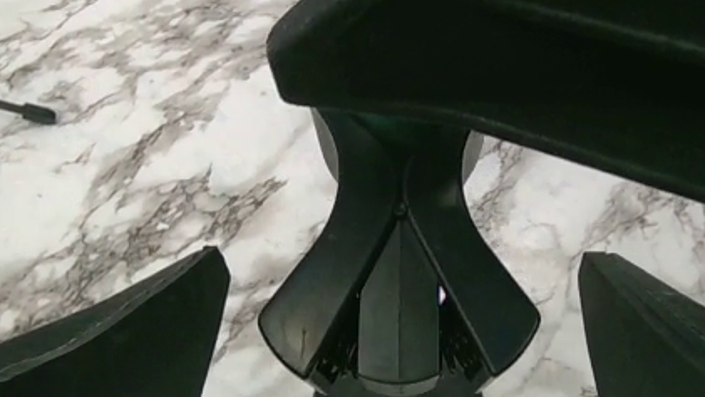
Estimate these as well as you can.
Q1. What distance lies between the stand at (399, 317) and the tips of the gripper?
A1. approximately 1.0 in

